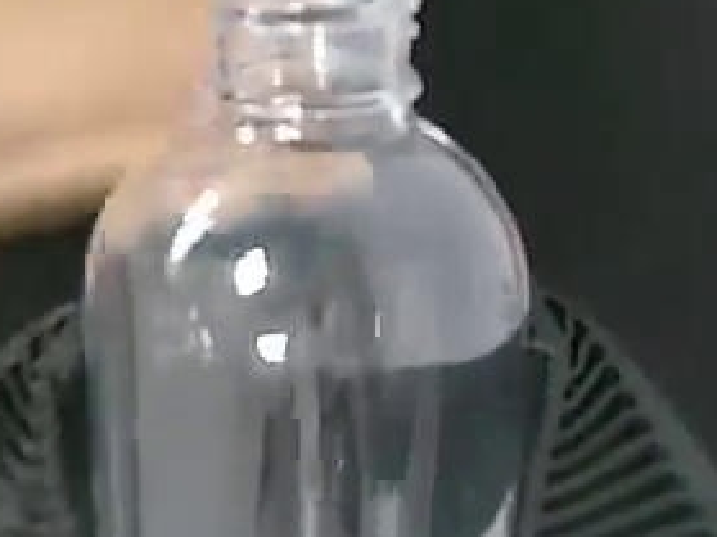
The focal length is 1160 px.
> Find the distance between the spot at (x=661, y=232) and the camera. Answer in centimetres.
30.7cm.
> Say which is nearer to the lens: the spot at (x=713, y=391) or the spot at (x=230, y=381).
It looks like the spot at (x=230, y=381) is nearer.
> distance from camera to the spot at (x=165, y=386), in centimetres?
Estimated at 11.1cm.
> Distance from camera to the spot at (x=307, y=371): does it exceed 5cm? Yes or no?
Yes
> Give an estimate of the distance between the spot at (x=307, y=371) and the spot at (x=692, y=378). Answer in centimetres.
About 22.0cm, straight-line.
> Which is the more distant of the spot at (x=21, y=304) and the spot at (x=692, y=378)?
My answer is the spot at (x=692, y=378).
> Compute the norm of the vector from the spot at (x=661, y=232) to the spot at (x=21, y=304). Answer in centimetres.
That's roughly 16.2cm.
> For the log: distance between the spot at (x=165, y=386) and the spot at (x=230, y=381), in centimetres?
~0.6cm
